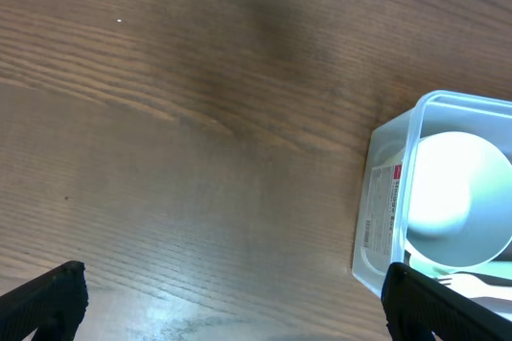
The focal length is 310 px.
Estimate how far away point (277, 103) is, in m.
0.334
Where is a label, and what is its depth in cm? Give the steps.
Position in the image: (384, 173)
Opposite edges: (375, 252), (386, 165)
Span in the image = sqrt((386 - 375)^2 + (252 - 165)^2) = 88 px
Actual span: about 7.7 cm
Distance = focal length * actual span / span in the image = 310 * 7.7 / 88 = 27.1 cm
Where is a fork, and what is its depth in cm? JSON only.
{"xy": [465, 284], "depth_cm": 32.9}
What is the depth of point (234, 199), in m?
0.324
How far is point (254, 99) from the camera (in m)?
0.333
